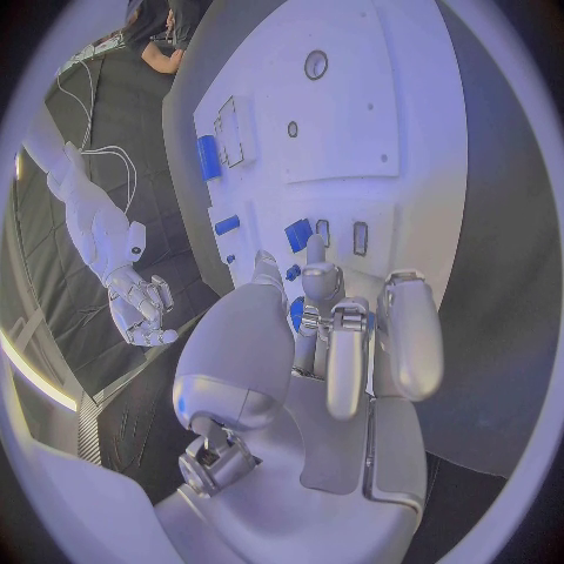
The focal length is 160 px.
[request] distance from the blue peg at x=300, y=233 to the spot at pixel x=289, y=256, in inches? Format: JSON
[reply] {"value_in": 2.3}
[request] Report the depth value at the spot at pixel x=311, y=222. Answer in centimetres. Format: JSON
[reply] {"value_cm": 15.1}
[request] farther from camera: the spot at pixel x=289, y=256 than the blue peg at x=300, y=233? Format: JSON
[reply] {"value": true}
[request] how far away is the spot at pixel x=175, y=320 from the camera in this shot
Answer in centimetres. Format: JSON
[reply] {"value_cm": 111.9}
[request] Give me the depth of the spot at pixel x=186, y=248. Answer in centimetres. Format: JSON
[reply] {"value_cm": 104.7}
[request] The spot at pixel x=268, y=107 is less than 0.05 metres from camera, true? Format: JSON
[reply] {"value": false}
